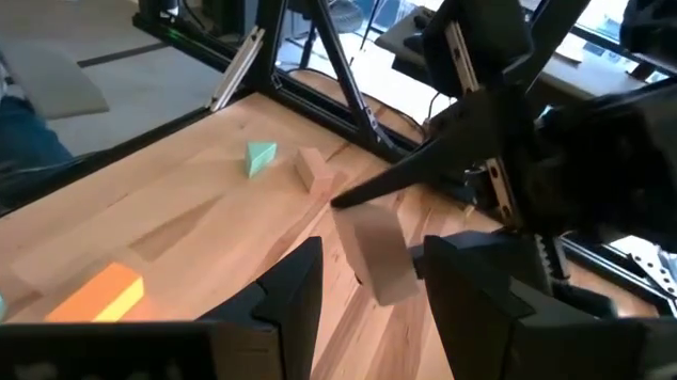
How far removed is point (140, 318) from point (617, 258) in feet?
2.151

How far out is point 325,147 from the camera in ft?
1.800

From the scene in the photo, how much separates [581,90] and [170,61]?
2157 millimetres

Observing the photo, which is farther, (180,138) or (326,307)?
(180,138)

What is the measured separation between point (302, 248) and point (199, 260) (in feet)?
0.929

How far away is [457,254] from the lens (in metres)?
0.090

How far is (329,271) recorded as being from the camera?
1.247ft

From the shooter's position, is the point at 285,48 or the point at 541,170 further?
the point at 285,48

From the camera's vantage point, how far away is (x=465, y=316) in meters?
0.077

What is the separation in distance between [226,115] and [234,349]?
536mm

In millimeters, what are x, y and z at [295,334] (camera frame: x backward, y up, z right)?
(-69, -29, -9)

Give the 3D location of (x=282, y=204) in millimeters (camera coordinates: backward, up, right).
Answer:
(-433, -18, -69)

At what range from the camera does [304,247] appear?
0.097m

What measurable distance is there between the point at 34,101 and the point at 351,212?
21.94 inches

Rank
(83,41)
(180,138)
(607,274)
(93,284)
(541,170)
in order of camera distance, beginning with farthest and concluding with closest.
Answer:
(83,41) > (607,274) > (180,138) > (93,284) > (541,170)

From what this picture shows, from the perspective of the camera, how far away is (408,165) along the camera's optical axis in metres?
0.155

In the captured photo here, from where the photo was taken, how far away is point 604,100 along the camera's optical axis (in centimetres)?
14.6

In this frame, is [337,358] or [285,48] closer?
[337,358]

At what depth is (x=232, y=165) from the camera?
1.503ft

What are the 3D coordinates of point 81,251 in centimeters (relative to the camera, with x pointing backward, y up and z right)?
(-31.6, -5.6, -23.4)

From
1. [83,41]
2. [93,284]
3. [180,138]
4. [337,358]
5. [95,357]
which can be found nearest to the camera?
[95,357]

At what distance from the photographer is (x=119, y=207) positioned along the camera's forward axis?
36.1cm

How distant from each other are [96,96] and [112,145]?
181 mm
